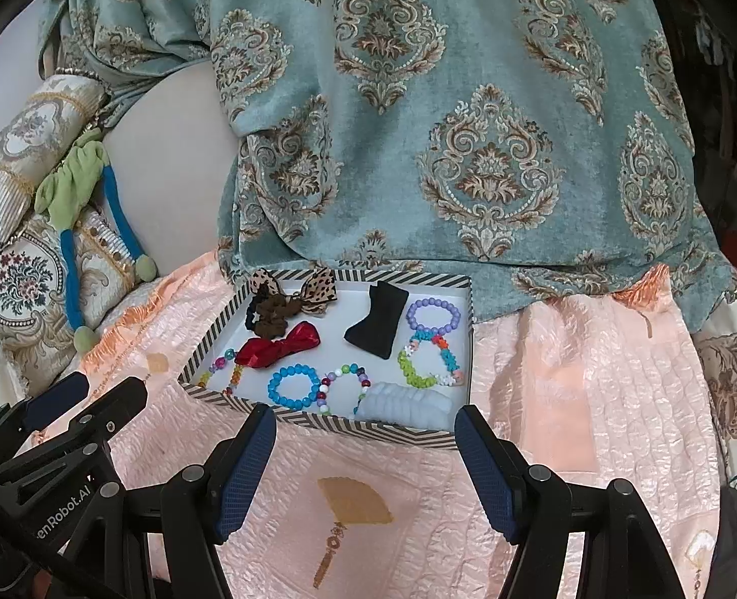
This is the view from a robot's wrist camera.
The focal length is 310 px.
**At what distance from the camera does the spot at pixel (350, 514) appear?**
212 mm

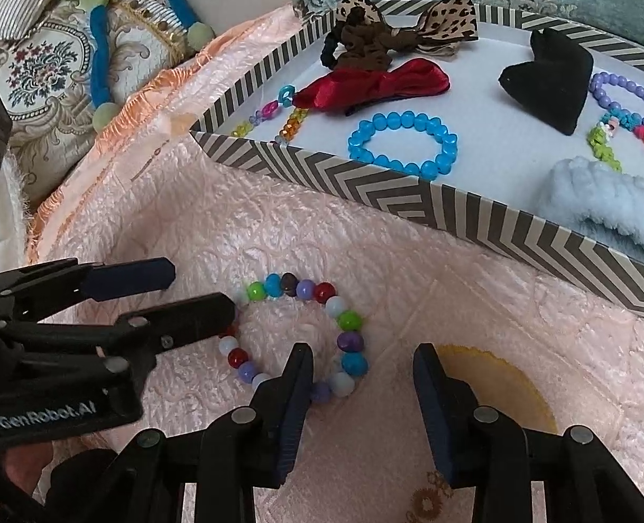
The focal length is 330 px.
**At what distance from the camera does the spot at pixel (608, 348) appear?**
90 mm

